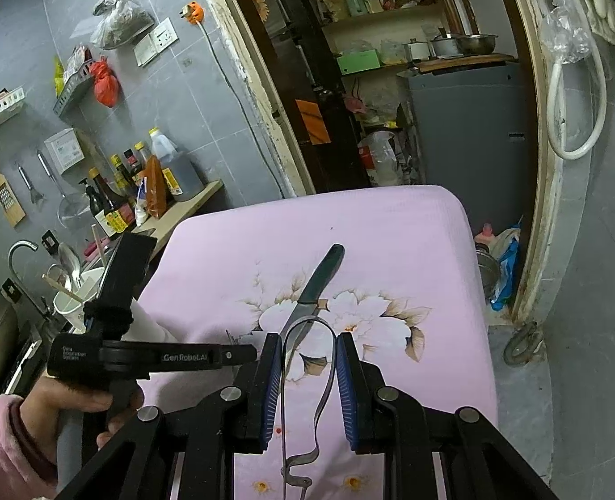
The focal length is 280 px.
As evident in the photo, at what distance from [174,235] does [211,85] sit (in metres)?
0.438

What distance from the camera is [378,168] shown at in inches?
59.97

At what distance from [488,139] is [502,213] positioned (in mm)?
340

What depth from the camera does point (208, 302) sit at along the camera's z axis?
352 mm

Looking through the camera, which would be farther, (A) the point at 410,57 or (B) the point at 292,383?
(A) the point at 410,57

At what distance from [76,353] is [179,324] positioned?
23.5 centimetres

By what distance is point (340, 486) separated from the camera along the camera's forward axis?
131mm

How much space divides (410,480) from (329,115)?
1.488 m

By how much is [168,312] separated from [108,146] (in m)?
0.916

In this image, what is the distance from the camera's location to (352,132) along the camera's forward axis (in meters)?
1.383

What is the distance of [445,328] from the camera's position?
204 mm

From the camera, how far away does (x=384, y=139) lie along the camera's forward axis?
1.485 metres

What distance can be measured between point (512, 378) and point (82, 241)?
5.486ft

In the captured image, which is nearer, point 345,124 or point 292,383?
point 292,383

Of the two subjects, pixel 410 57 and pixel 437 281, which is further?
pixel 410 57

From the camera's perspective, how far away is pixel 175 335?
322 mm

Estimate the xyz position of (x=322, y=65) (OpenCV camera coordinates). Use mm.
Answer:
(79, -997, 1236)

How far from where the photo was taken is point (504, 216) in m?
0.958

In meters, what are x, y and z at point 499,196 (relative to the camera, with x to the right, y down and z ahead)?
(0.787, -0.238, 0.915)

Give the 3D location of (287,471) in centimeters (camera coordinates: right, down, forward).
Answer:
(-1.4, 15.3, 14.5)

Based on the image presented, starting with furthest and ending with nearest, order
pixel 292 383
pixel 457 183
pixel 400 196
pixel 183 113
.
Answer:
pixel 457 183, pixel 183 113, pixel 400 196, pixel 292 383

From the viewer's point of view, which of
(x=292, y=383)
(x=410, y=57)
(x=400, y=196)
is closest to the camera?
(x=292, y=383)

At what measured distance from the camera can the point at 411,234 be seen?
1.018ft
